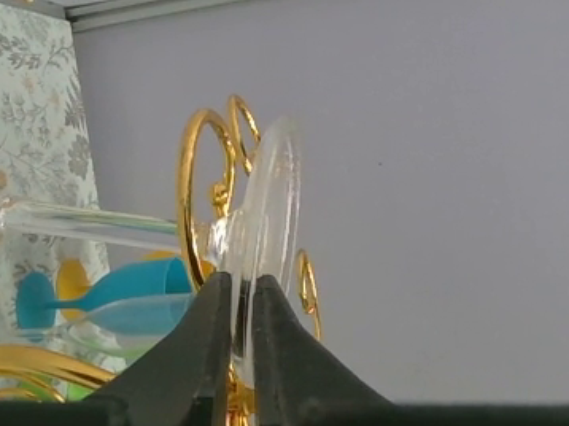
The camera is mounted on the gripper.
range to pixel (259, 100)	838 mm
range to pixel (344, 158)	832 mm
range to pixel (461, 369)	847 mm
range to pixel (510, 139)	794 mm
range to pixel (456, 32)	785 mm
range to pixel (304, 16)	811 mm
